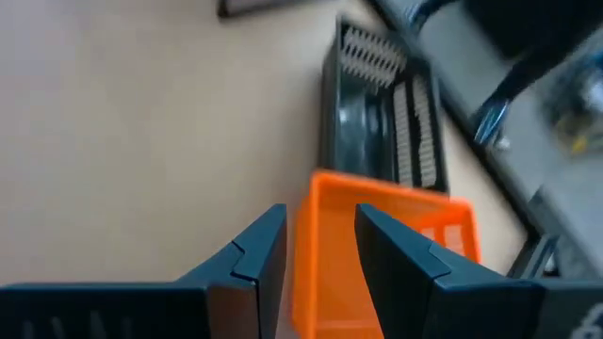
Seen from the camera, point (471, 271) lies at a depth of 63 mm.
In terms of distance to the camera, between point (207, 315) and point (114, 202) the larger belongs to point (114, 202).
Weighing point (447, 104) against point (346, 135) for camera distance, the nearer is point (346, 135).
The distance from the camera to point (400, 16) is 359 mm.
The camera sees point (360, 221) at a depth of 104 mm.
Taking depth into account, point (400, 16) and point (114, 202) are 350 mm apart.
